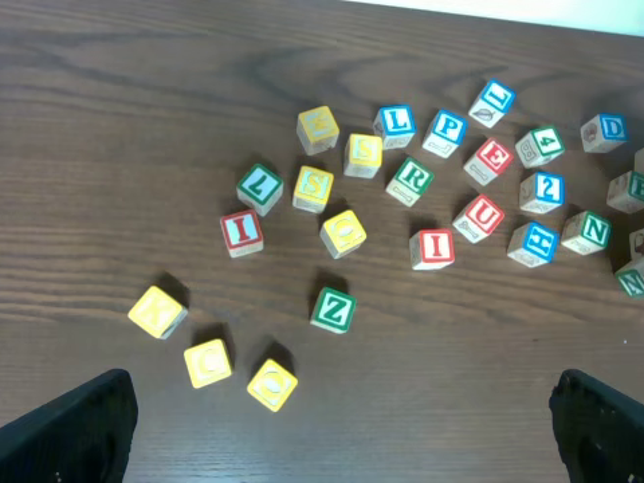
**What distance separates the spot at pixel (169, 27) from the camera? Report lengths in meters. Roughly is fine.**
0.44 m from the camera.

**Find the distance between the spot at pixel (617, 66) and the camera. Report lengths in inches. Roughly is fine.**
Around 20 in.

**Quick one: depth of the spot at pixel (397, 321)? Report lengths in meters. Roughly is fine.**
Looks like 0.40 m.

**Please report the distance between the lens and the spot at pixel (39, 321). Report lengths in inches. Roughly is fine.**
The depth is 14 in.

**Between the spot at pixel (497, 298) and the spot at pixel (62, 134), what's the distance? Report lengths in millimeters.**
432 mm or so.

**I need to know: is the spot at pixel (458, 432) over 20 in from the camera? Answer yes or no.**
no

